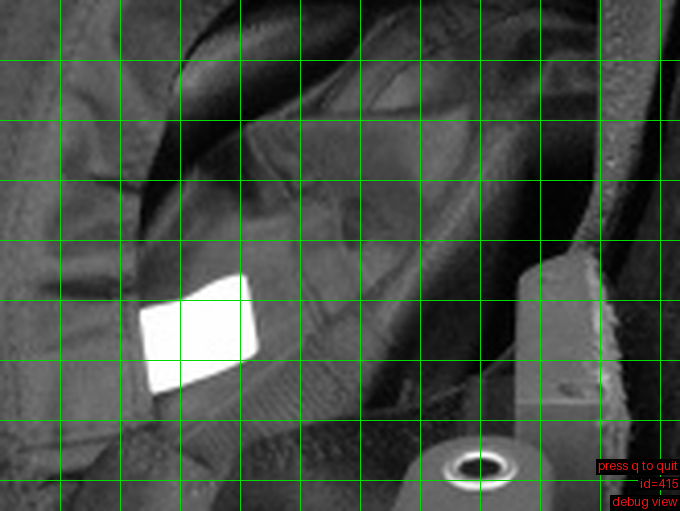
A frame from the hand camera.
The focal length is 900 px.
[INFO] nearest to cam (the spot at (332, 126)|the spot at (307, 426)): the spot at (307, 426)
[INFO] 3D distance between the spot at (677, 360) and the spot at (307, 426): 13.8 cm
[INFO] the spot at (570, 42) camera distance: 24.5 cm
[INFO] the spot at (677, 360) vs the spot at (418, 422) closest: the spot at (677, 360)
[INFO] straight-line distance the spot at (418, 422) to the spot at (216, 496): 4.8 cm
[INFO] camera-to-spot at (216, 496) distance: 21.2 cm
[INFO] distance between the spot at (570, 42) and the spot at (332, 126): 7.0 cm
